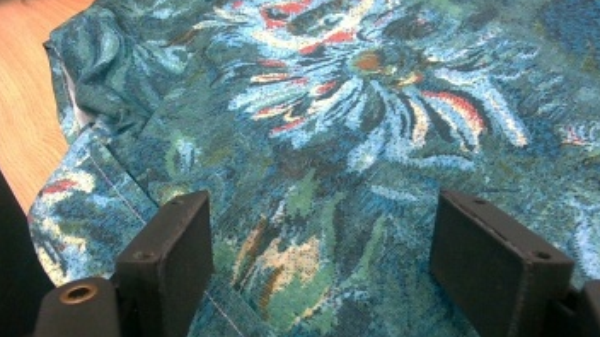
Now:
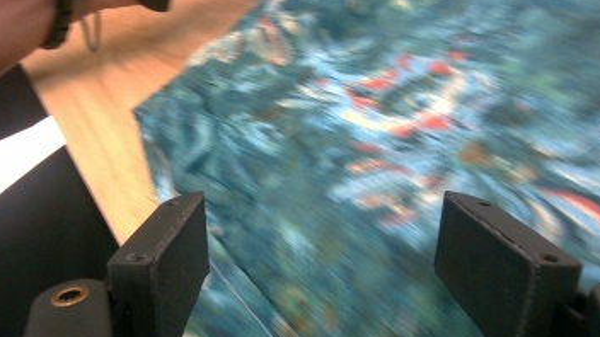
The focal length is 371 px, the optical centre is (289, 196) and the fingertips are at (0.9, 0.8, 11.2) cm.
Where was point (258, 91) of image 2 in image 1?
[175, 16]
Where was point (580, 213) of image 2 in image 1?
[453, 112]
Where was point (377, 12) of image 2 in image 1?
out of view
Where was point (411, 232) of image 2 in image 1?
[296, 135]
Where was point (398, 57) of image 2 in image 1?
out of view
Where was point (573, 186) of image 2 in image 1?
[451, 88]
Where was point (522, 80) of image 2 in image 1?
out of view
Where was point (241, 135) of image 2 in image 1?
[155, 59]
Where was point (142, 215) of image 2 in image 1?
[36, 157]
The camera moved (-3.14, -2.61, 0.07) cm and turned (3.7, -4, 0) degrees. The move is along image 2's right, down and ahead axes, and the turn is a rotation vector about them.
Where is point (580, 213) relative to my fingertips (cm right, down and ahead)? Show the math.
Same point in image 1: (453, 112)
Lens distortion: small
Corrected for the turn = (453, 112) rotated by (-3.7, 4, 0) degrees = (483, 134)
Disparity in x = 483 - 580 = -97 px
Pixels from centre = 483 - 289 = 194 px
Depth = (focal length * move right - pixels from centre * move ahead) / disparity = (371 * (-3.14) - 194 * 0.07) / (-97) = (-1164.94 - 13.58) / (-97) = -1178.52 / (-97) = 12.1 cm
Right of the camera = (x - centre x) * depth / focal length = (580 - 289) * 12.1 / 371 = 9.5 cm
Down from the camera = (y - centre y) * depth / focal length = (213 - 196) * 12.1 / 371 = 0.6 cm
From the fingertips = (right, down, depth) - fingertips = (9.5, 0.6, 12.1) - (0.9, 0.8, 11.2) = (8.6, -0.2, 0.9) cm
Between the fingers? no
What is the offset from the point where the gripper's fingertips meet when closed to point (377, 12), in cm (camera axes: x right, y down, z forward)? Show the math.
Same point in image 1: out of view, so can't triangulate
Estimated depth ~ 21.6 cm
Right of the camera = (x - centre x) * depth / focal length = (377 - 289) * 21.6 / 371 = 5.1 cm
Down from the camera = (y - centre y) * depth / focal length = (12 - 196) * 21.6 / 371 = -10.7 cm
From the fingertips = (right, down, depth) - fingertips = (5.1, -10.7, 21.6) - (0.9, 0.8, 11.2) = (4.2, -11.5, 10.4) cm
Between the fingers? no
